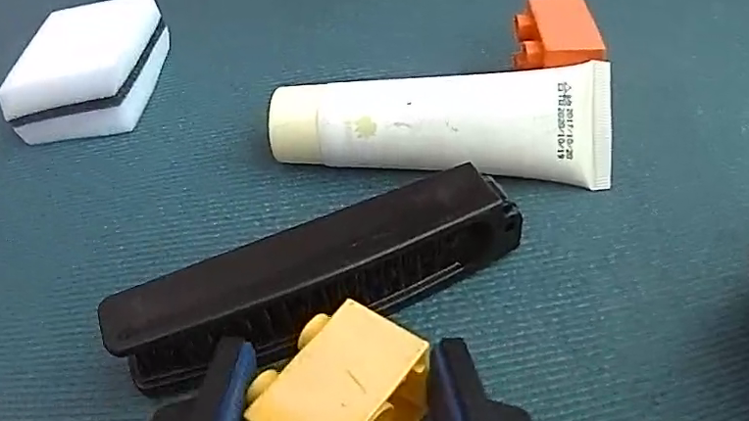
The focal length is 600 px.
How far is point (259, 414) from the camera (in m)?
0.100
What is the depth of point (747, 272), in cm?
13.8
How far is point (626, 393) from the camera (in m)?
0.123
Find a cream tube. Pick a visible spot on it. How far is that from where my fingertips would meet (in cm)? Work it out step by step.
Where the fingertips would meet: at (339, 359), depth ≈ 13.1 cm
Cream tube: at (533, 122), depth ≈ 16.0 cm
Forward = object depth - fingertip depth = 16.0 - 13.1 = 2.9 cm
Right of the fingertips ≈ 5.4 cm
Down from the fingertips ≈ -5.7 cm
Straight-line distance = sqrt(forward^2 + right^2 + down^2) = sqrt(2.9^2 + 5.4^2 + (-5.7)^2) = 8.4 cm
